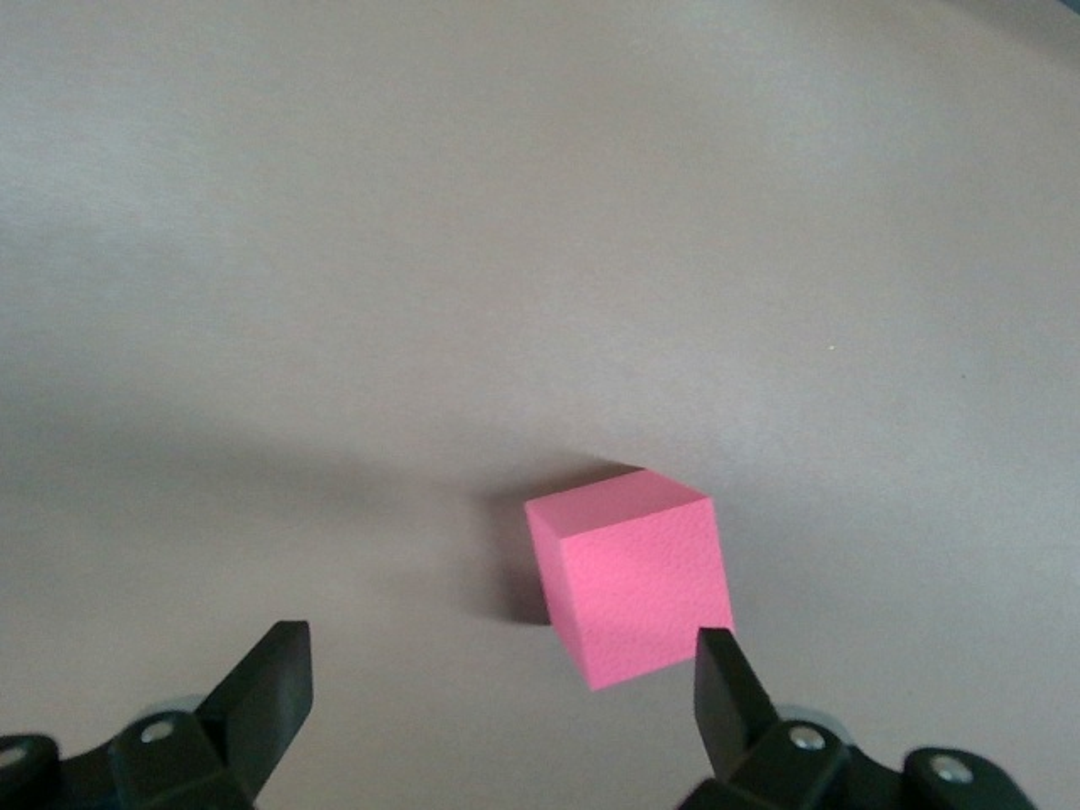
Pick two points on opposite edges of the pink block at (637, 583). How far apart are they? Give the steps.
Actual size: about 7.6 cm
Opposite edges: (609, 480), (660, 667)
Apparent size = sqrt((660 - 609)^2 + (667 - 480)^2) = 194 px
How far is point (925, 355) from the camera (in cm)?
32.2
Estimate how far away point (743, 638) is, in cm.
31.4
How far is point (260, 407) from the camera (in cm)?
25.7
